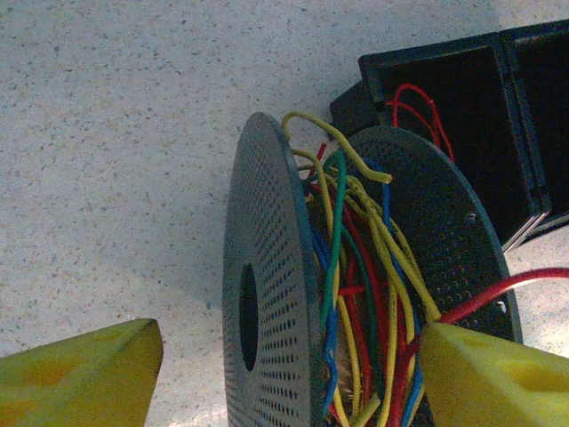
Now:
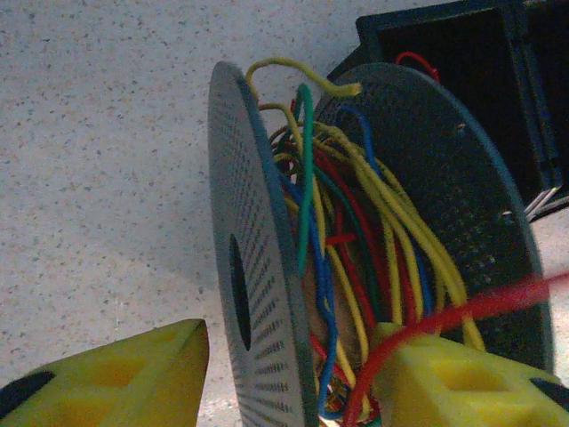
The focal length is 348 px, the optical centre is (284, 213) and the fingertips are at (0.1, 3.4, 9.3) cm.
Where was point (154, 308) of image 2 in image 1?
[163, 322]
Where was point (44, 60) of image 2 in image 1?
[67, 88]
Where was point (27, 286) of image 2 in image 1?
[45, 300]
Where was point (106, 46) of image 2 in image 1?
[124, 76]
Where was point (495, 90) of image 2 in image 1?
[489, 122]
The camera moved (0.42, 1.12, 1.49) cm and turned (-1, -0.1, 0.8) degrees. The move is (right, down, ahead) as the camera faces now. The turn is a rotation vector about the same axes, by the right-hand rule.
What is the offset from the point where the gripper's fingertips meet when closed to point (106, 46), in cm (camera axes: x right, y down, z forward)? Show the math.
In image 1: (124, 76)
Lens distortion: small
Corrected for the turn = (124, 76) rotated by (1, 0.1, -0.8) degrees = (122, 71)
Shift in y = 71 - 46 = 25 px
Pixels from centre = 71 - 213 = -142 px
Depth = (focal length × move down - pixels from centre × move ahead) / shift = (348 × 1.12 - (-142) × 1.49) / 25 = (389.76 - (-211.58)) / 25 = 601.34 / 25 = 24.1 cm
Right of the camera ≈ -12.5 cm
Down from the camera ≈ -11.7 cm
Offset = (right, down, depth) - fingertips = (-12.5, -11.7, 24.1) - (0.1, 3.4, 9.3) = (-12.6, -15.1, 14.8) cm
Would closing now pinch that exact spot? no
